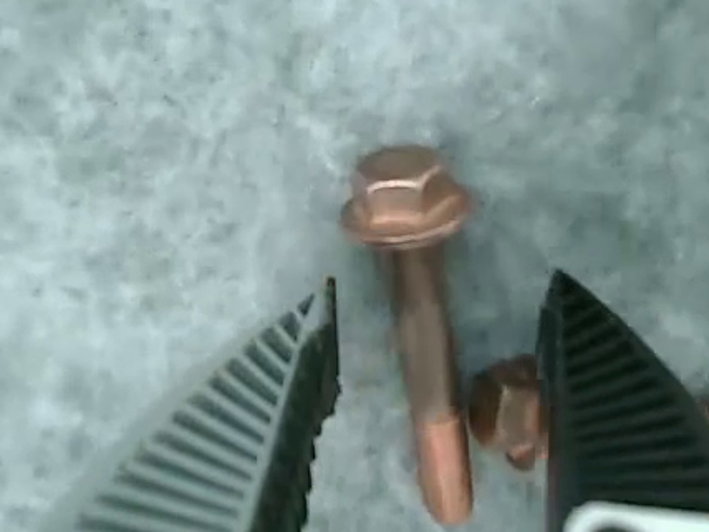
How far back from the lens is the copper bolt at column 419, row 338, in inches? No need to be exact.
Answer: roughly 5 in
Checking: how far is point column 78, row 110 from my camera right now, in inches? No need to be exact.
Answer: roughly 5 in
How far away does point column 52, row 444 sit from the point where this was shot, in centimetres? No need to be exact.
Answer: roughly 15 cm
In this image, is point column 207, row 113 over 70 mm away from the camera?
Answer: yes
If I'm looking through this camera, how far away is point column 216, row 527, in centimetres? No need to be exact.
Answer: roughly 8 cm
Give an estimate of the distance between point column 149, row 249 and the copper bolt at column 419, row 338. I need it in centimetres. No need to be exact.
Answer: roughly 5 cm
